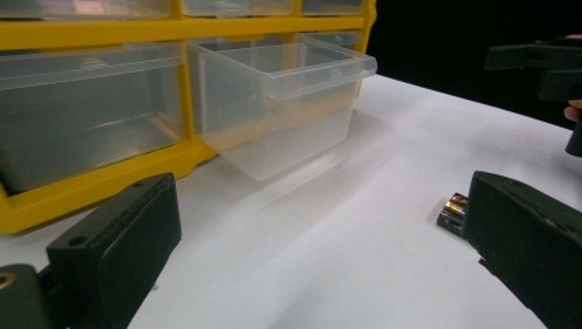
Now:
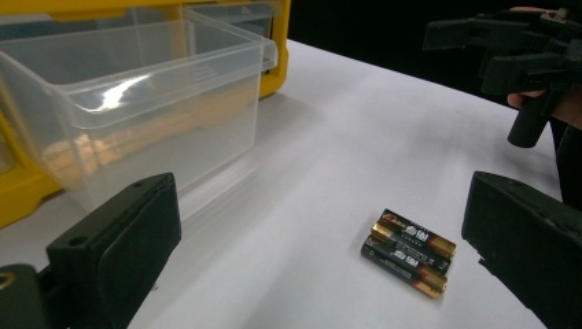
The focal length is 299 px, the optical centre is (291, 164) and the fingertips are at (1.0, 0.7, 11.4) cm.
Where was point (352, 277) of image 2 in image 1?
[431, 237]
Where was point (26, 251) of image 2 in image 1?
[182, 204]
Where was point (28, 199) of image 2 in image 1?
[187, 164]
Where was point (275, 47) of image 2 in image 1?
[375, 61]
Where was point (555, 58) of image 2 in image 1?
out of view
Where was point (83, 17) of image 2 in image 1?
[241, 39]
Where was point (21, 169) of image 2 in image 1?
[187, 141]
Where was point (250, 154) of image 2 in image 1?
[336, 149]
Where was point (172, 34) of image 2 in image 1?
[285, 54]
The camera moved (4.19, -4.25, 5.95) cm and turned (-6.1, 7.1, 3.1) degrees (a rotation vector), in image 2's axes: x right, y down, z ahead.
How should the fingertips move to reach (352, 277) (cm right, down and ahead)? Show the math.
Match in image 1: (431, 237)
Lens distortion: small
Corrected for the turn = (431, 237) rotated by (6.1, -7.1, -3.1) degrees = (389, 195)
Disparity in y = 195 - 277 = -82 px
Pixels from centre = 195 - 164 = 31 px
Depth = (focal length * move down - pixels from centre * move ahead) / disparity = (299 * (-4.25) - 31 * 5.95) / (-82) = (-1270.75 - 184.45) / (-82) = -1455.2 / (-82) = 17.7 cm
Right of the camera = (x - centre x) * depth / focal length = (352 - 291) * 17.7 / 299 = 3.6 cm
Down from the camera = (y - centre y) * depth / focal length = (277 - 164) * 17.7 / 299 = 6.7 cm
From the fingertips = (right, down, depth) - fingertips = (3.6, 6.7, 17.7) - (1.0, 0.7, 11.4) = (2.6, 6.0, 6.3) cm
Between the fingers? no
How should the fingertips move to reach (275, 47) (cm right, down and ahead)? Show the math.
Match in image 1: (375, 61)
Lens distortion: small
Corrected for the turn = (375, 61) rotated by (6.1, -7.1, -3.1) degrees = (332, 24)
Disparity in x = 332 - 275 = 57 px
Pixels from centre = 332 - 291 = 41 px
Depth = (focal length * move right - pixels from centre * move ahead) / disparity = (299 * 4.19 - 41 * 5.95) / 57 = (1252.81 - 243.95) / 57 = 1008.86 / 57 = 17.7 cm
Right of the camera = (x - centre x) * depth / focal length = (275 - 291) * 17.7 / 299 = -0.9 cm
Down from the camera = (y - centre y) * depth / focal length = (47 - 164) * 17.7 / 299 = -6.9 cm
From the fingertips = (right, down, depth) - fingertips = (-0.9, -6.9, 17.7) - (1.0, 0.7, 11.4) = (-1.9, -7.6, 6.3) cm
Between the fingers? no
